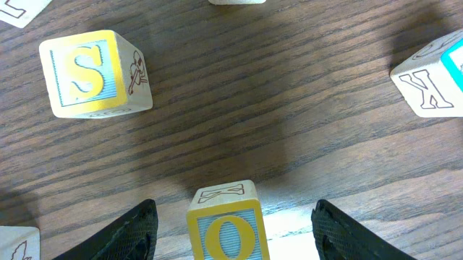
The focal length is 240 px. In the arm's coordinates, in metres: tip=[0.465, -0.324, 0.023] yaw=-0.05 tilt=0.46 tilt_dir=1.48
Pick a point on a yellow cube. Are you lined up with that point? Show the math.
Yellow cube: pixel (224, 215)
Spot straight below the gripper: (230, 213)
Error right in the picture ≈ -0.003 m
Error up in the picture ≈ 0.001 m
Picture right, in the arm's axes = (cos(yaw), sin(yaw)) = (cos(-0.05), sin(-0.05)) = (0.999, -0.050)
Picture up, in the arm's axes = (-sin(yaw), cos(yaw)) = (0.050, 0.999)
Move = error right · picture right + error up · picture up = -0.003 · (0.999, -0.050) + 0.001 · (0.050, 0.999) = (-0.003, 0.001) m
Goal = tip + move = (0.465, -0.324) + (-0.003, 0.001) = (0.462, -0.323) m
Length of the move = √((-0.003)² + 0.001²) = 0.003 m
Lined up (within 0.02 m)? 0.003 < 0.02, so yes
